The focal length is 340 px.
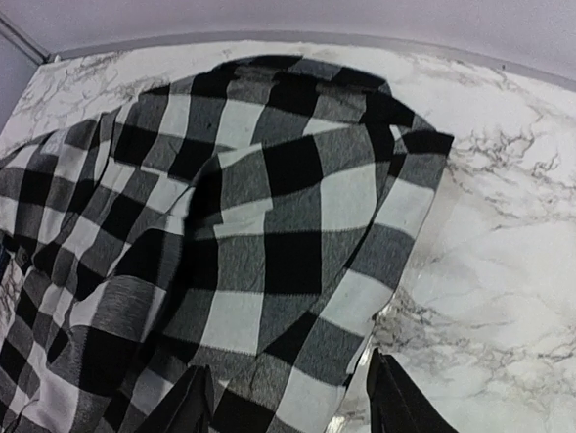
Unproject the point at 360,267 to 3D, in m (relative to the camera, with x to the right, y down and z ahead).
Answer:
(0.045, 0.032, 0.206)

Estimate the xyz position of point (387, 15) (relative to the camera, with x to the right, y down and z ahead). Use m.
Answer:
(0.096, -0.190, 0.272)

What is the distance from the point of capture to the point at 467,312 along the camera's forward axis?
0.635 ft

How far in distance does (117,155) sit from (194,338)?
0.680 ft

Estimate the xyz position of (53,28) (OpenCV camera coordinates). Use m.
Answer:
(-0.426, -0.340, 0.442)

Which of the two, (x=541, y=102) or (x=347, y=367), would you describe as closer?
(x=347, y=367)

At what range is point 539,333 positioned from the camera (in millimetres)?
173

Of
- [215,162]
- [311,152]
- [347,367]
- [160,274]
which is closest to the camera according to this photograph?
[347,367]

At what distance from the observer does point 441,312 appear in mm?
199

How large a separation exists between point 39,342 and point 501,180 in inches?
17.97

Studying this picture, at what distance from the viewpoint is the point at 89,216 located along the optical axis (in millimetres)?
307

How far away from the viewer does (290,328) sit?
0.20m

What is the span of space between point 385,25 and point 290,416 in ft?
1.11

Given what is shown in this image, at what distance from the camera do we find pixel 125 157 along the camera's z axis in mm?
313

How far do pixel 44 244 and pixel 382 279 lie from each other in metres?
0.34

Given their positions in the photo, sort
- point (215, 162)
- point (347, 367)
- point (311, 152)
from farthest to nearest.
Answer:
point (215, 162) > point (311, 152) > point (347, 367)

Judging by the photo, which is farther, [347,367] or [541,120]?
[541,120]

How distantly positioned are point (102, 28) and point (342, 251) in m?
0.50

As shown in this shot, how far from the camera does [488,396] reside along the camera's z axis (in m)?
0.17

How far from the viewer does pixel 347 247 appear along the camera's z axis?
21.2cm

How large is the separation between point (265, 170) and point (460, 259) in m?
0.15

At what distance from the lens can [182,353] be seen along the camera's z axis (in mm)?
218
